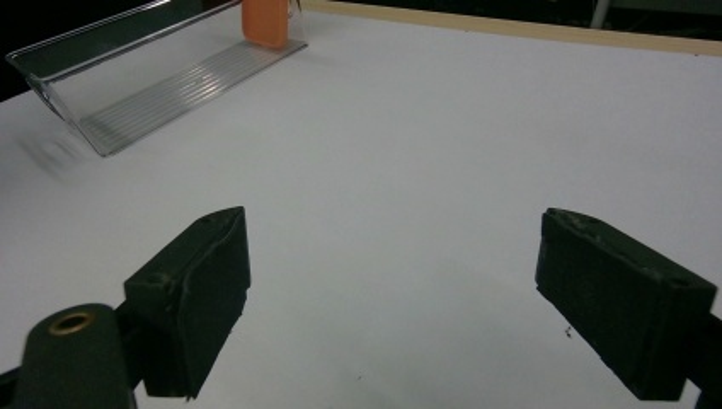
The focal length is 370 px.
camera range to point (x=317, y=29) (cm): 46.5
front-most of point (x=189, y=392), point (x=41, y=280): point (x=189, y=392)
point (x=666, y=387) depth from viewpoint (cm): 6.8
far object point (x=252, y=365) vs point (x=699, y=26): point (x=699, y=26)
measured depth of point (x=208, y=125) (cm): 33.1
